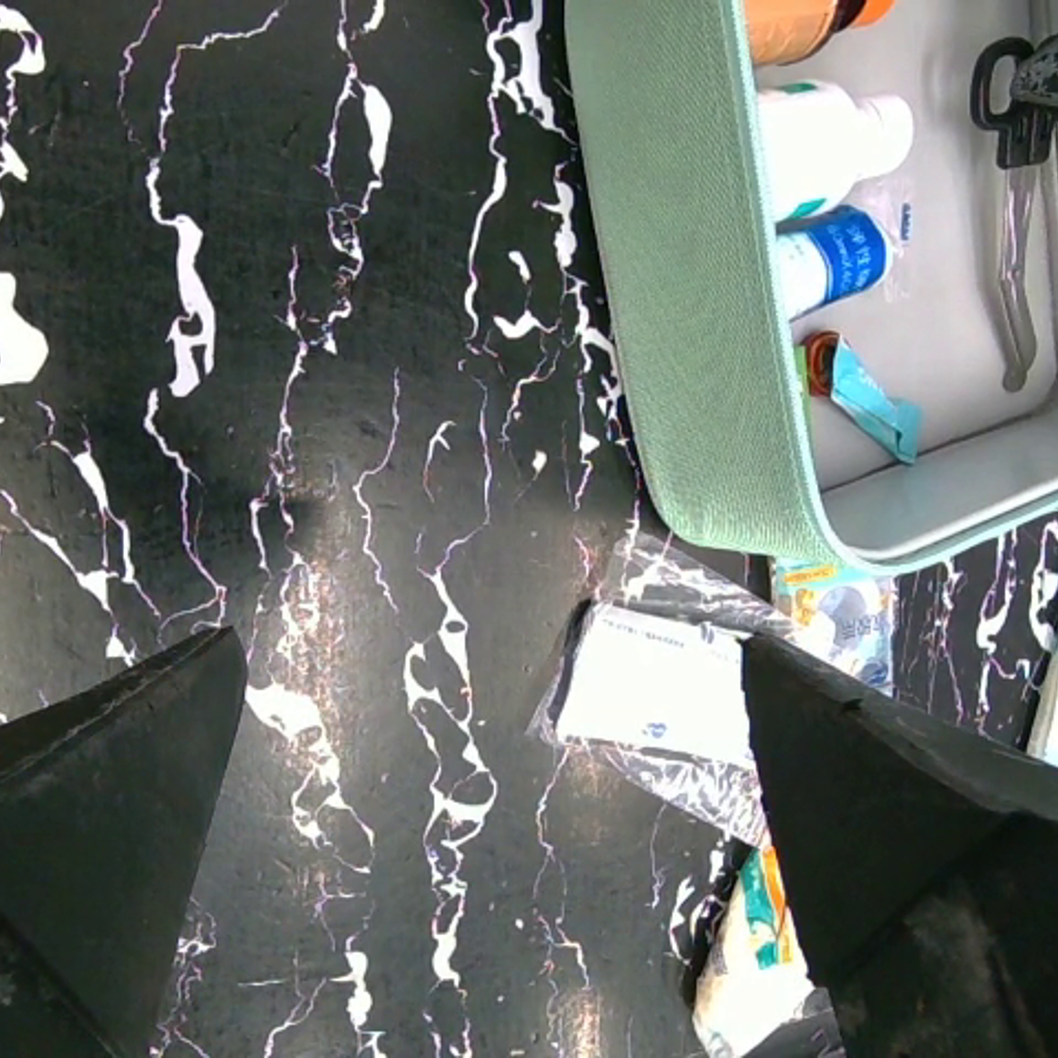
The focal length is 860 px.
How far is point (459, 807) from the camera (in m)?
0.310
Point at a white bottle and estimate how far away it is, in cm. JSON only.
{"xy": [829, 142], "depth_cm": 28.6}
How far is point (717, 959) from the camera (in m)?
0.359
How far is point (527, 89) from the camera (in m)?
0.291
